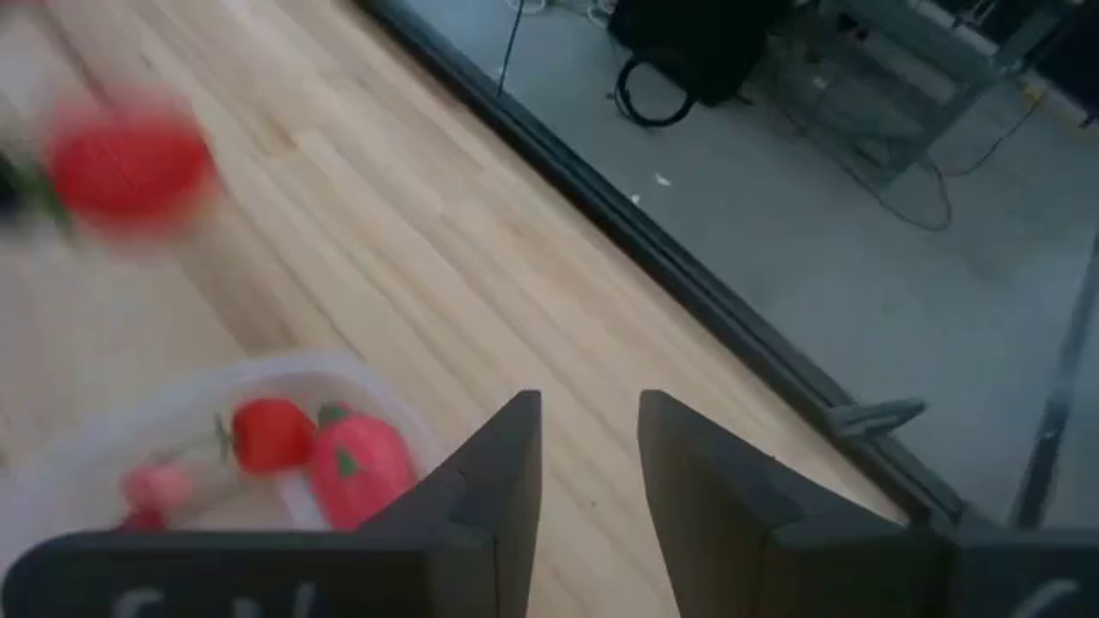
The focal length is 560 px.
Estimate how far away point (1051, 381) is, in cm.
201.3
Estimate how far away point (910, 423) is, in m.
1.694
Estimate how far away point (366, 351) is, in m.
0.349
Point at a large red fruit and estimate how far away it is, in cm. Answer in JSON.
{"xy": [361, 464], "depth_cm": 25.9}
